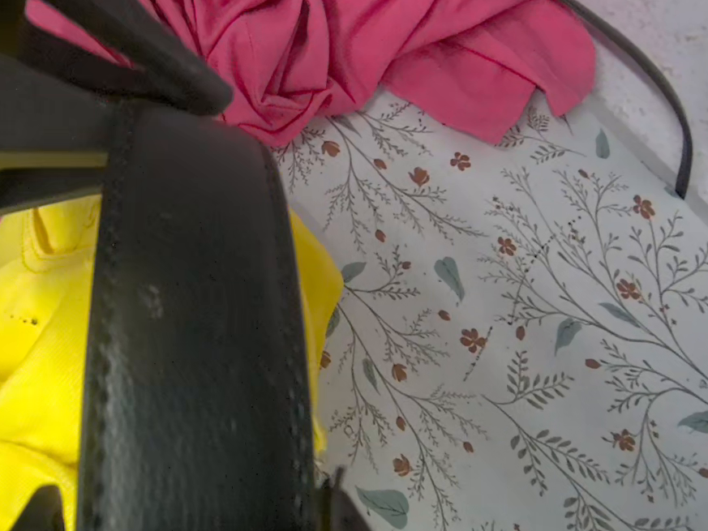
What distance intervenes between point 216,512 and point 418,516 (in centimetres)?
33.3

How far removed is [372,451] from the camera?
388 mm

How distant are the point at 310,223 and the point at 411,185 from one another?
9.3cm

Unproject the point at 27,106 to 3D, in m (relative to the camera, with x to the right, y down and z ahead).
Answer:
(-0.063, -0.029, 0.093)

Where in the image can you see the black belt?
[188, 285]

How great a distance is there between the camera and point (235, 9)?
0.421 meters

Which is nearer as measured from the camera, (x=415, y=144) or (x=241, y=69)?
(x=241, y=69)

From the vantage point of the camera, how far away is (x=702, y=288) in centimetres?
51.6

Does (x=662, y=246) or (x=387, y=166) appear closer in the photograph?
(x=387, y=166)

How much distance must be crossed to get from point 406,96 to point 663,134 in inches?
8.87

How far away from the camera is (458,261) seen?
46.2cm

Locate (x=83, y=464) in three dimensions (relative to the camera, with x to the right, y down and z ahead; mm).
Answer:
(-36, 26, 70)

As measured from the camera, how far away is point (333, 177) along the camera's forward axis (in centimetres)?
45.9

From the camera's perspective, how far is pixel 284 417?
84 mm

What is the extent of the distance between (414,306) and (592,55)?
0.287m

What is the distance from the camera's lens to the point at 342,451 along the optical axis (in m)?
0.382

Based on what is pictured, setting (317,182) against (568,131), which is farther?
(568,131)

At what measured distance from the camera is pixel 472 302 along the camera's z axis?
45.3 centimetres
